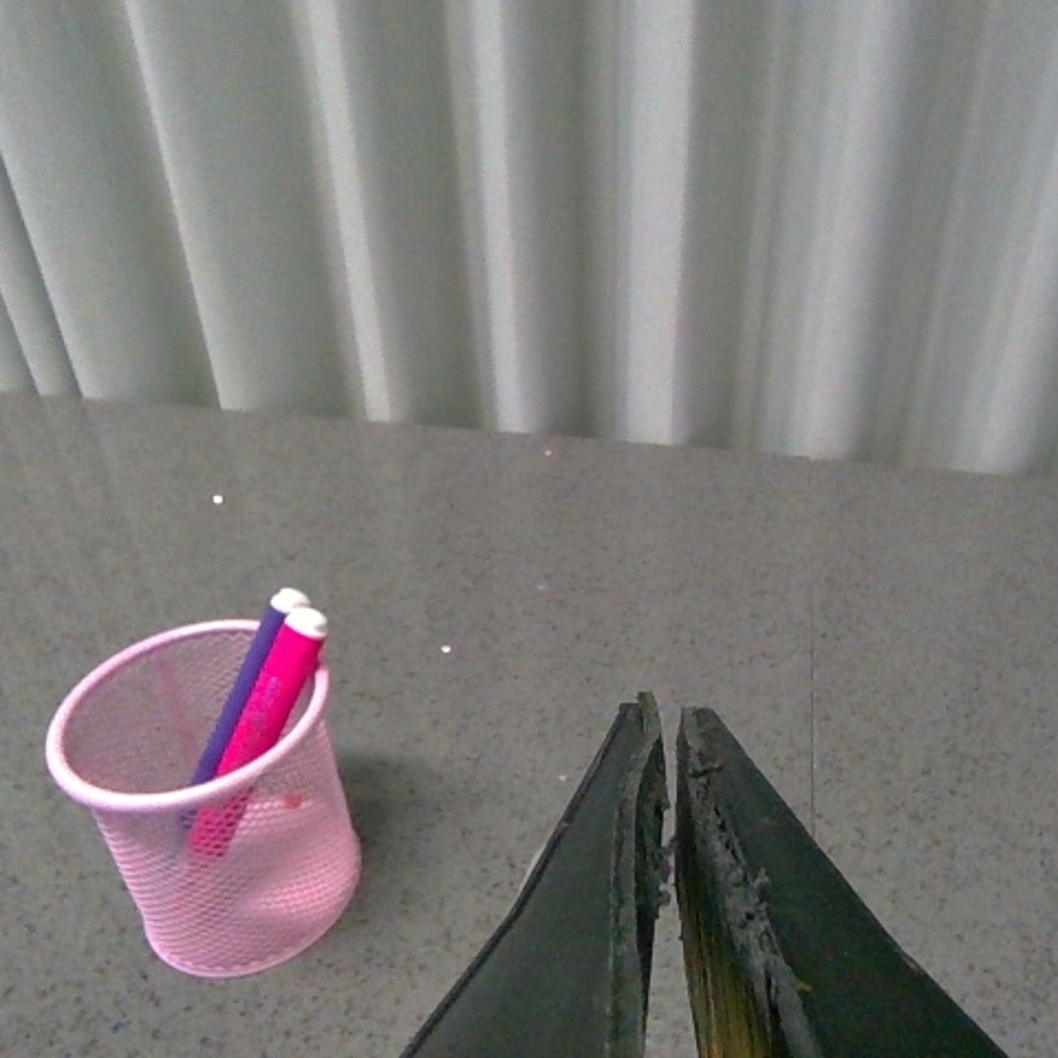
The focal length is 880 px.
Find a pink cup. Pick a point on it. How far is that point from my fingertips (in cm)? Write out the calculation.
Where the fingertips would meet: at (670, 737), depth ≈ 10.0 cm
Pink cup: at (232, 913), depth ≈ 29.3 cm
Forward = object depth − fingertip depth = 29.3 − 10.0 = 19.3 cm
Right of the fingertips ≈ -13.2 cm
Down from the fingertips ≈ 10.3 cm
Total distance = √(forward² + right² + down²) = √(19.3² + (-13.2)² + 10.3²) = 25.6 cm
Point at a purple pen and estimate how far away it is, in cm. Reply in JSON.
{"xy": [285, 596], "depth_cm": 30.8}
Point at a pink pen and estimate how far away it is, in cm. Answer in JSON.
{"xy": [289, 662], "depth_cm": 29.7}
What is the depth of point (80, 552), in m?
0.55
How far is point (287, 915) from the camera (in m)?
0.31
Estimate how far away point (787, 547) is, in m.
0.56
